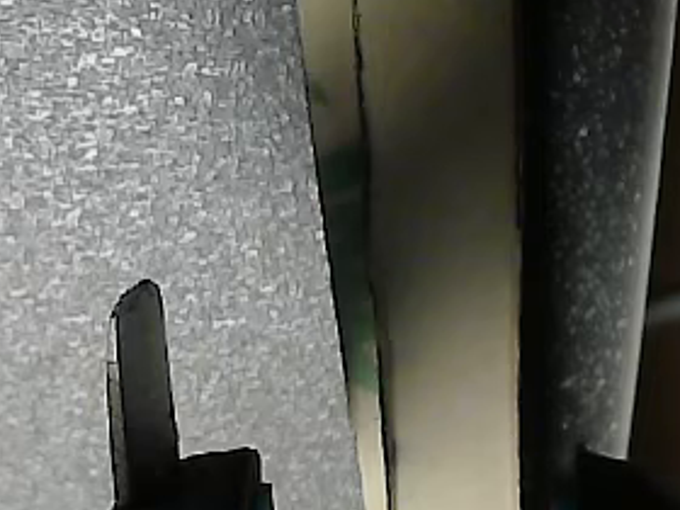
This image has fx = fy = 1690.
The distance between the lens and pixel (445,57) is 4 inches.
The distance from the camera to pixel (642,35) is 5 inches.
The photo places pixel (156,180) at a depth of 6 inches.
Looking through the camera, pixel (275,108) is about 6 inches away.
The distance from the camera to pixel (98,13) is 5 inches.
The distance from the camera to pixel (76,251) is 6 inches.
